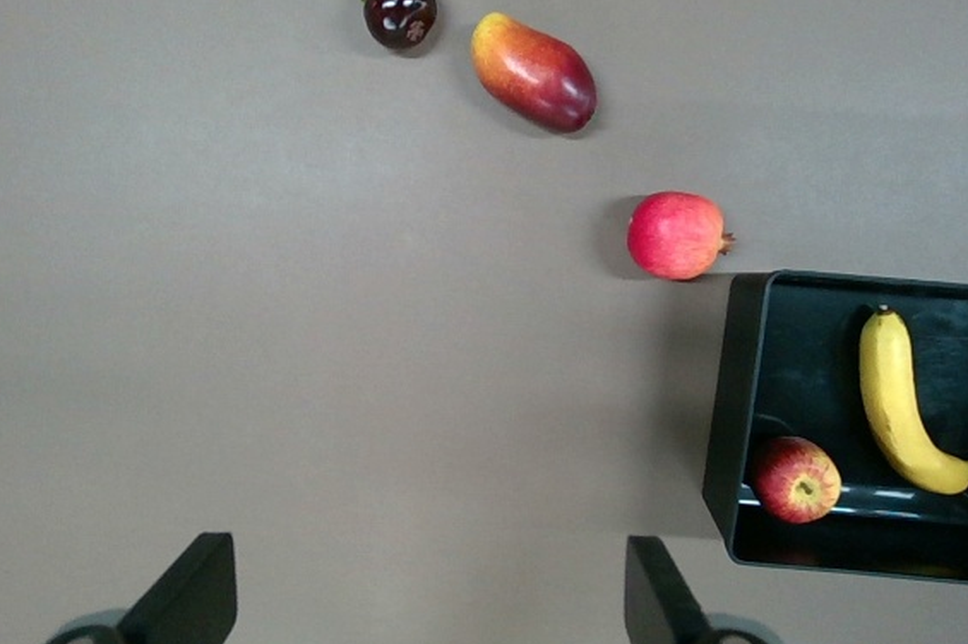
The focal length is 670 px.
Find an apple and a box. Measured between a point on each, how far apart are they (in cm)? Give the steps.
Apple: pixel (795, 482), depth ≈ 56.0 cm
Box: pixel (739, 405), depth ≈ 55.1 cm
Difference across the image ≈ 8.5 cm
Depth difference = 56.0 − 55.1 = 0.9 cm
Straight-line distance = √(difference across the image² + depth difference²) = √(8.5² + 0.9²) = 8.5 cm
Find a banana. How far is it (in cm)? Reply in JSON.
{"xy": [898, 408], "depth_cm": 56.5}
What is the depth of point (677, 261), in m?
0.541
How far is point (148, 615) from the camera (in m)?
0.116
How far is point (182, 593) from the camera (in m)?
0.123
